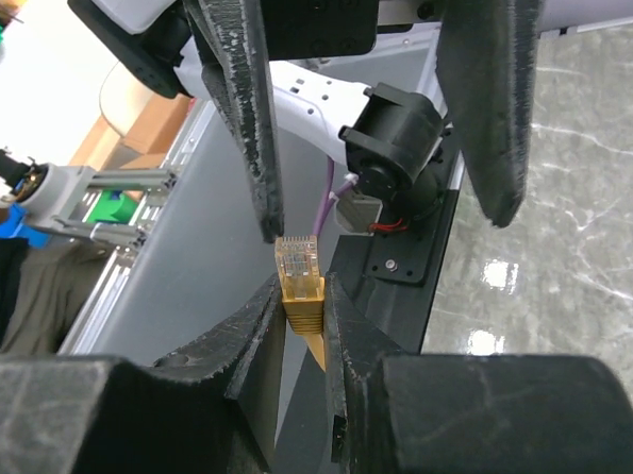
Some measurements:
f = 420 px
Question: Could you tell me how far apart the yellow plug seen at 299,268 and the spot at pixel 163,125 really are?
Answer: 113.6cm

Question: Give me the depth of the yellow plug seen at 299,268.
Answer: 11.7cm

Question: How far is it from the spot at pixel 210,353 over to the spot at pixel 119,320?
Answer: 64.6cm

